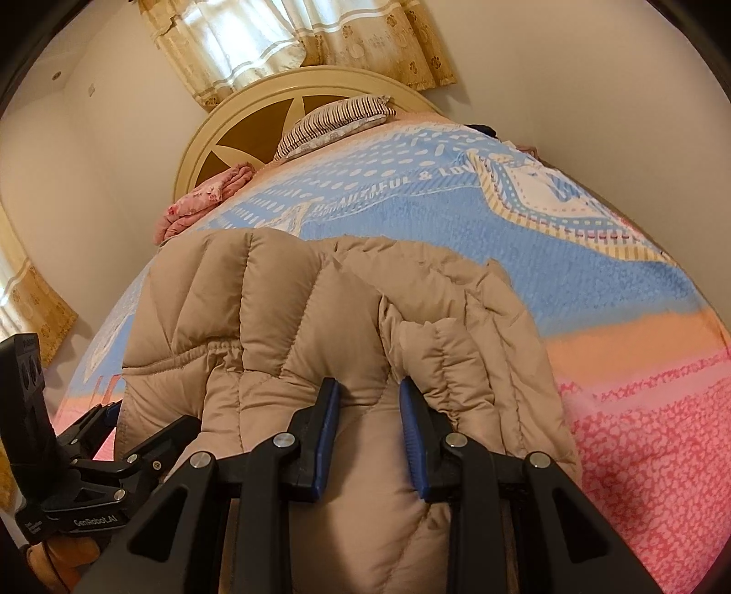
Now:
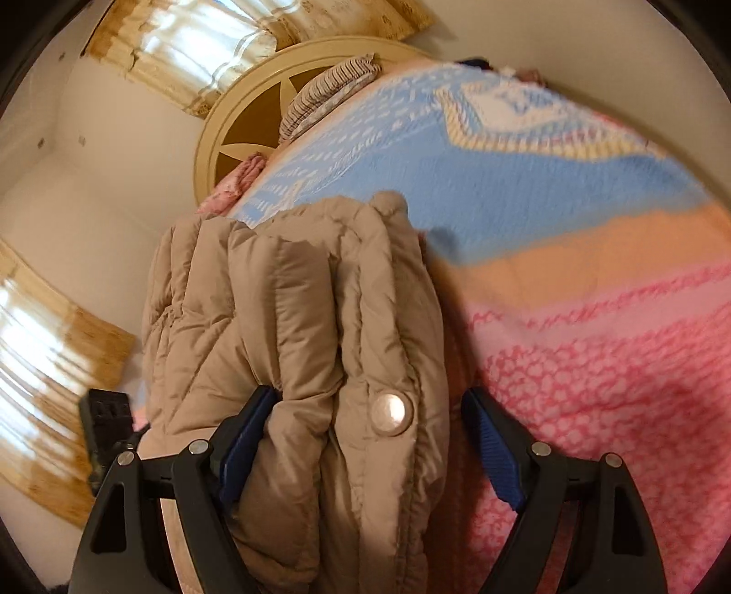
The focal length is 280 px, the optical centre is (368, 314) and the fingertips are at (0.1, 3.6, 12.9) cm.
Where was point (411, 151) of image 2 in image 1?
[450, 208]
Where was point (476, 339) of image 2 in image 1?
[567, 406]
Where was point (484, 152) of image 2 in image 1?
[529, 230]
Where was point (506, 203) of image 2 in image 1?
[558, 285]
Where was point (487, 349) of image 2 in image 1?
[574, 415]
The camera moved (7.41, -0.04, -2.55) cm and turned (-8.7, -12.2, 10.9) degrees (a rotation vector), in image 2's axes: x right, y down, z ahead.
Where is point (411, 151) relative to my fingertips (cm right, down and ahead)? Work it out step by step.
In image 1: (450, 208)
Lens distortion: large, but it mostly cancels out here
Corrected for the turn = (450, 208) rotated by (8.7, 12.2, -10.9) degrees = (499, 121)
Parallax in x = 499 − 411 = 88 px
Pixels from centre = 499 − 368 = 131 px
Depth = (focal length × move right − pixels from centre × move ahead) / parallax = (280 × 7.41 − 131 × (-2.55)) / 88 = (2074.8 − (-334.05)) / 88 = 2408.85 / 88 = 27.4 cm
Right of the camera ≈ 4.8 cm
Down from the camera ≈ -18.2 cm
From the fingertips = (right, down, depth) − fingertips = (4.8, -18.2, 27.4) − (0.1, 3.6, 12.9) = (4.7, -21.8, 14.5) cm
Between the fingers? no
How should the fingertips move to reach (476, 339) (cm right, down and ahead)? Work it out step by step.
In image 1: (567, 406)
Lens distortion: too large to triangulate
Depth ≈ 11.7 cm
Right of the camera ≈ 4.7 cm
Down from the camera ≈ 1.1 cm
From the fingertips = (right, down, depth) − fingertips = (4.7, 1.1, 11.7) − (0.1, 3.6, 12.9) = (4.6, -2.5, -1.2) cm
Between the fingers? no
